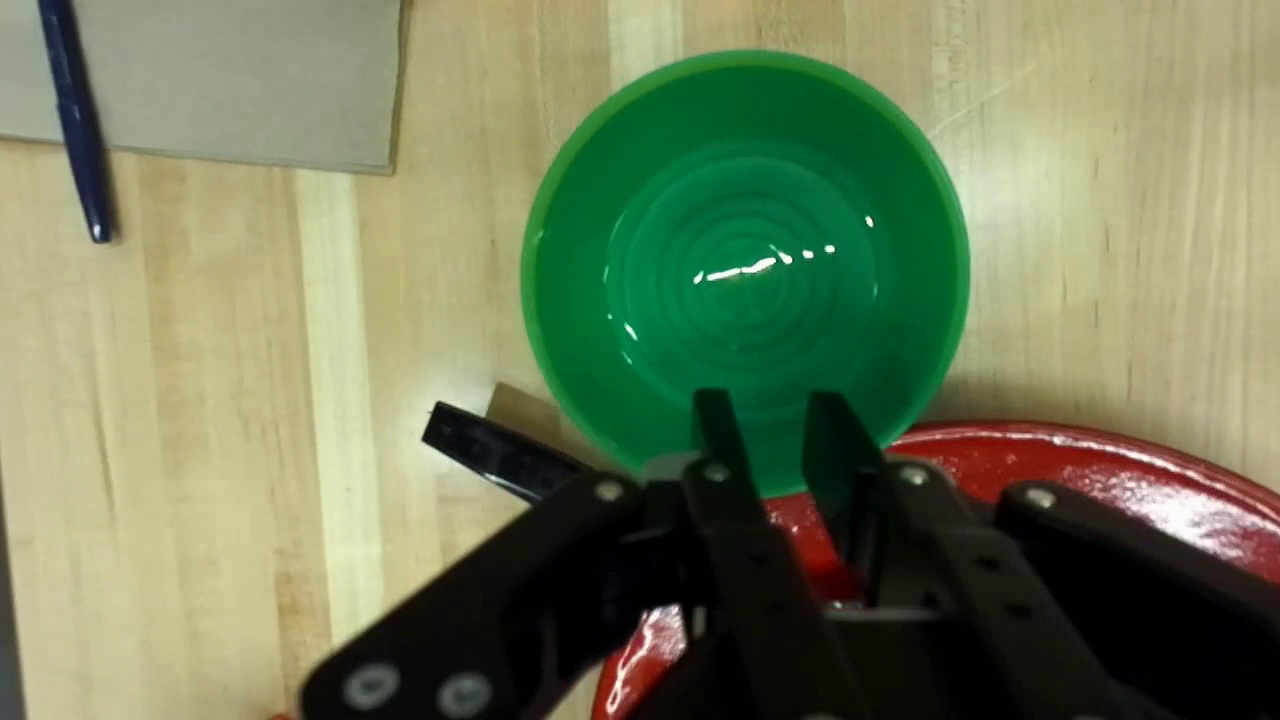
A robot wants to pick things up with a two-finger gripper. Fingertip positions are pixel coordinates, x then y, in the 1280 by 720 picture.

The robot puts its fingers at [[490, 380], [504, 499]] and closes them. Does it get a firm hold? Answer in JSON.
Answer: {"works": true}

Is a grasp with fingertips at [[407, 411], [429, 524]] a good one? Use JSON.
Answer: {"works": false, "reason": "misses"}

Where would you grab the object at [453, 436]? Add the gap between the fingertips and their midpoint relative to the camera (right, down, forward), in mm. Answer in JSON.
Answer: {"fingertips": [[492, 491], [536, 394]], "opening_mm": 43, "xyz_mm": [-48, 32, 277]}

